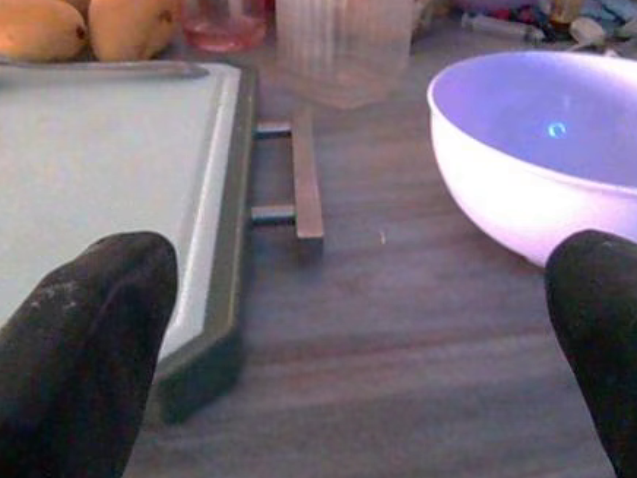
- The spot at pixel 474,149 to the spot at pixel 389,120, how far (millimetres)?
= 161
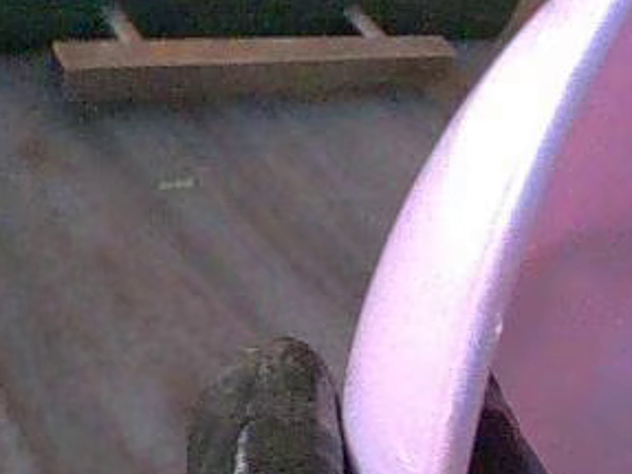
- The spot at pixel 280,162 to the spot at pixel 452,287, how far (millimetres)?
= 179
